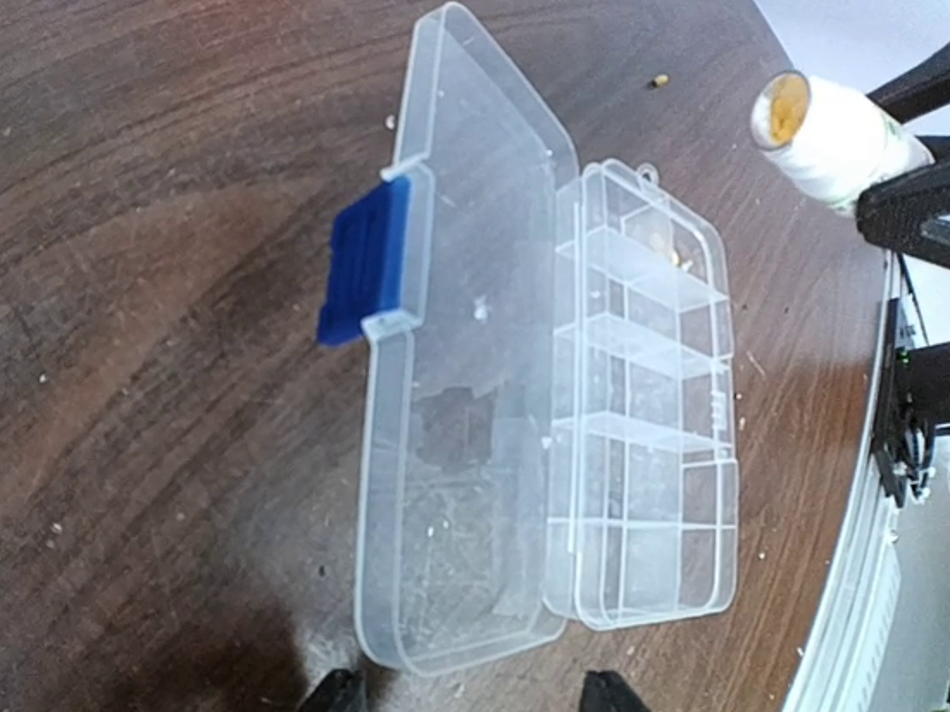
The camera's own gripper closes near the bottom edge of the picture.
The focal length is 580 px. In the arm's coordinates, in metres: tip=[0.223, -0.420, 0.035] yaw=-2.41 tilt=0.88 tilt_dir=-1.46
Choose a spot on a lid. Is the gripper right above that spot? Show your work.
Lid: at (516, 287)
Where the gripper would land: (403, 671)
Gap right in the image ≈ 0.015 m
Gap up in the image ≈ 0.084 m
Image right, in the arm's axes = (cos(yaw), sin(yaw)) = (cos(-2.41), sin(-2.41)) = (-0.744, -0.668)
Image up, in the arm's axes = (-sin(yaw), cos(yaw)) = (0.668, -0.744)
Move = gap right × image right + gap up × image up = 0.015 × (-0.744, -0.668) + 0.084 × (0.668, -0.744) = (0.045, -0.073) m
Goal = tip + move = (0.223, -0.420) + (0.045, -0.073) = (0.268, -0.493) m
Distance to move = √(0.045² + (-0.073)²) = 0.086 m
Lined up (within 0.02 m)? 0.086 ≥ 0.02, so no
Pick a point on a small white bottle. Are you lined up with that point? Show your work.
Small white bottle: at (835, 143)
Where the gripper would land: (403, 671)
Gap right in the image ≈ 0.052 m
Gap up in the image ≈ 0.108 m
Image right, in the arm's axes = (cos(yaw), sin(yaw)) = (cos(-2.41), sin(-2.41)) = (-0.744, -0.668)
Image up, in the arm's axes = (-sin(yaw), cos(yaw)) = (0.668, -0.744)
Move = gap right × image right + gap up × image up = 0.052 × (-0.744, -0.668) + 0.108 × (0.668, -0.744) = (0.033, -0.115) m
Goal = tip + move = (0.223, -0.420) + (0.033, -0.115) = (0.256, -0.535) m
Distance to move = √(0.033² + (-0.115)²) = 0.120 m
Lined up (within 0.02 m)? 0.120 ≥ 0.02, so no
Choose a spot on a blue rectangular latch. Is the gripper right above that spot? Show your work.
Blue rectangular latch: at (368, 235)
Where the gripper would land: (403, 671)
Gap right in the image ≈ -0.028 m
Gap up in the image ≈ 0.077 m
Image right, in the arm's axes = (cos(yaw), sin(yaw)) = (cos(-2.41), sin(-2.41)) = (-0.744, -0.668)
Image up, in the arm's axes = (-sin(yaw), cos(yaw)) = (0.668, -0.744)
Move = gap right × image right + gap up × image up = -0.028 × (-0.744, -0.668) + 0.077 × (0.668, -0.744) = (0.072, -0.039) m
Goal = tip + move = (0.223, -0.420) + (0.072, -0.039) = (0.295, -0.459) m
Distance to move = √(0.072² + (-0.039)²) = 0.082 m
Lined up (within 0.02 m)? 0.082 ≥ 0.02, so no
